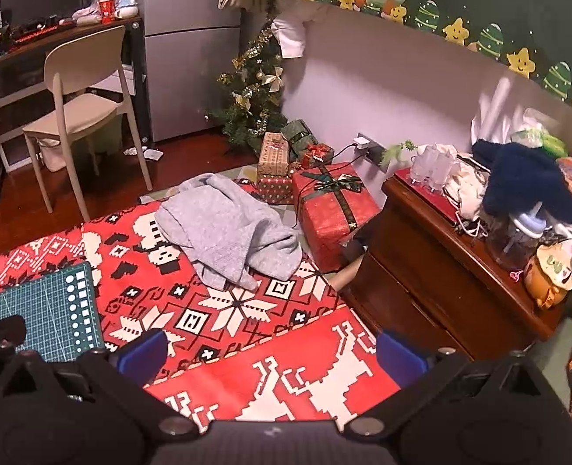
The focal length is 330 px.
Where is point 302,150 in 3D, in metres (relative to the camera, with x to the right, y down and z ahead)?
(0.069, -0.343, 1.336)

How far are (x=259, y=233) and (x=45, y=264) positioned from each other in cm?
36.0

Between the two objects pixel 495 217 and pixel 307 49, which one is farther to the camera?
pixel 307 49

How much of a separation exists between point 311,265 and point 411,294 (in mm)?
417

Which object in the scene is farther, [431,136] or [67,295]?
[431,136]

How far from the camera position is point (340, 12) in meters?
1.007

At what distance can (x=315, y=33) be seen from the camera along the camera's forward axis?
3.817 ft

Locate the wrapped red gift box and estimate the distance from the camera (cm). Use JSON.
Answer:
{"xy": [337, 208], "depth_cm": 103.3}

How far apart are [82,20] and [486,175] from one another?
1.759m

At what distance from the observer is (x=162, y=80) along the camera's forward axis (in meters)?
1.408

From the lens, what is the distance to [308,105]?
140.0cm

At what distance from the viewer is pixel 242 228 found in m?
0.456

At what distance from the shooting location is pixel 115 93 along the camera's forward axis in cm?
127.5

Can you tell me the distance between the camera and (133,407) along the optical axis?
57 millimetres

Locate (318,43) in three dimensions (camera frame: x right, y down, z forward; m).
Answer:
(0.140, -0.779, 1.178)

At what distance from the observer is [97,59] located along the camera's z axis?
83.0 cm

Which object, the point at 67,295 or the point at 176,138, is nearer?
the point at 67,295

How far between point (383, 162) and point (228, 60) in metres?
1.000
